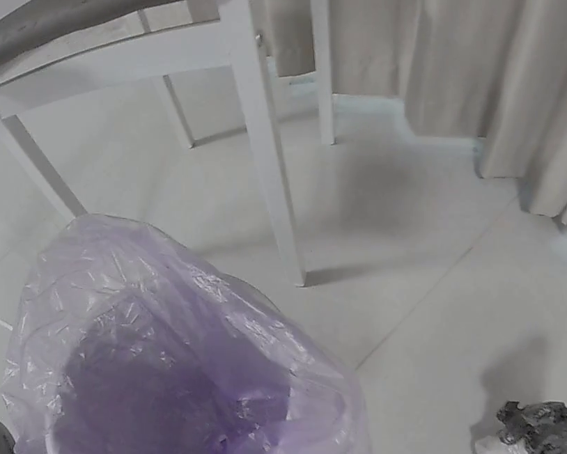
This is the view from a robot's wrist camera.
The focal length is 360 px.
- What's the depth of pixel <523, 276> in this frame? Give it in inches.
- 20.8 inches
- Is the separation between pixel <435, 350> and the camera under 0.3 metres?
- nope
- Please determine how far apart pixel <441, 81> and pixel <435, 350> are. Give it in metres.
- 0.523 metres
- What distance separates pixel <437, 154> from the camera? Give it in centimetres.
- 75.9 centimetres
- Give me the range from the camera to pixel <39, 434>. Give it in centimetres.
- 22.7 centimetres
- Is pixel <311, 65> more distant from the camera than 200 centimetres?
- nope
